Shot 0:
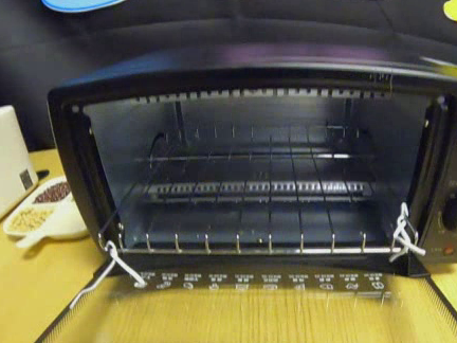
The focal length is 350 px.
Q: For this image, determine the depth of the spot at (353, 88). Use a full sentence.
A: The distance from the camera to the spot at (353, 88) comes out to 20.1 cm.
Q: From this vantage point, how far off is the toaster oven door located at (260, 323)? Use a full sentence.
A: The distance between the lens and the toaster oven door located at (260, 323) is 23.9 cm.
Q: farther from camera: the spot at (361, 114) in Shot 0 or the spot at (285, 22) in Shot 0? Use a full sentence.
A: Checking the spot at (361, 114) in Shot 0 against the spot at (285, 22) in Shot 0, the farther from the camera turns out to be the spot at (285, 22) in Shot 0.
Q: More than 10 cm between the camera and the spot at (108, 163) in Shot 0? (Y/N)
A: Y
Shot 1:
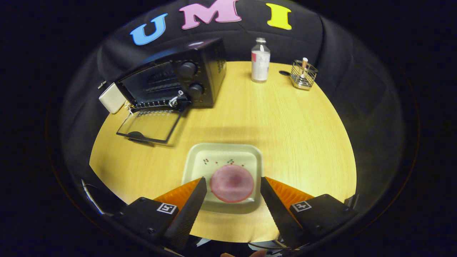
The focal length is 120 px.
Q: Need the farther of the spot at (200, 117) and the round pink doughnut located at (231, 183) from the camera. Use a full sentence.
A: Of the two, the spot at (200, 117) and the round pink doughnut located at (231, 183), the farther is the spot at (200, 117).
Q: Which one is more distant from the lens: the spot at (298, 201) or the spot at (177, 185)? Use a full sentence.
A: Ranking the spot at (298, 201) and the spot at (177, 185) by depth, the farther comes out as the spot at (177, 185).
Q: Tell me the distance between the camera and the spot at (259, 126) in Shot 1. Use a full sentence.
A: The spot at (259, 126) in Shot 1 lies at roughly 27.1 cm from the camera.
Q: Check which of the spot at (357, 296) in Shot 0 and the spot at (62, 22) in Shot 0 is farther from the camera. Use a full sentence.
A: Of the spot at (357, 296) in Shot 0 and the spot at (62, 22) in Shot 0, the one sitting further away is the spot at (62, 22) in Shot 0.
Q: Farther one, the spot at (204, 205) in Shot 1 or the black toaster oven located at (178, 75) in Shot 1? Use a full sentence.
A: In terms of distance to the camera, between the spot at (204, 205) in Shot 1 and the black toaster oven located at (178, 75) in Shot 1 the larger belongs to the black toaster oven located at (178, 75) in Shot 1.
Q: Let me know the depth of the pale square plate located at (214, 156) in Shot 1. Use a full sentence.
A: The image puts the pale square plate located at (214, 156) in Shot 1 at a depth of 23.9 cm.
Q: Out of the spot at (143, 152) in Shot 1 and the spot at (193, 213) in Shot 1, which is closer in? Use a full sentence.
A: Looking at the spot at (143, 152) in Shot 1 and the spot at (193, 213) in Shot 1, what sits nearer the lens is the spot at (193, 213) in Shot 1.
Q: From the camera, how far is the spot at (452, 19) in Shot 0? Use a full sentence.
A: Seen from the camera, the spot at (452, 19) in Shot 0 lies at a depth of 61.7 cm.
